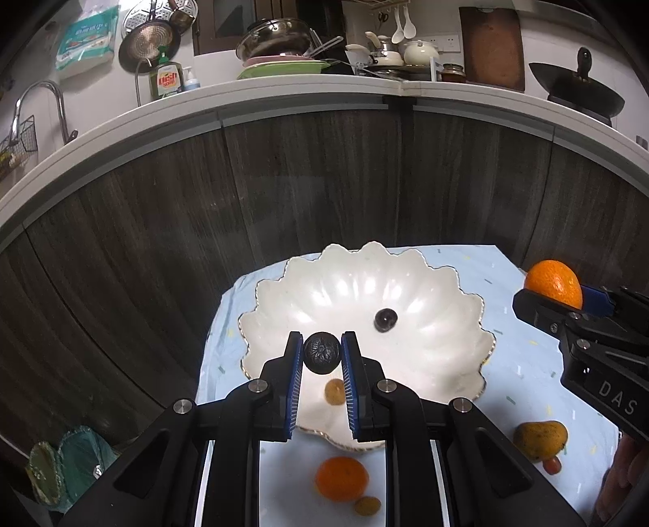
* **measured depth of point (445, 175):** 51 cm
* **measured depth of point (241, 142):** 36 cm
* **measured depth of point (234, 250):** 46 cm
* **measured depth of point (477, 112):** 36 cm
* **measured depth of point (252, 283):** 42 cm
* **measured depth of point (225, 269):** 46 cm
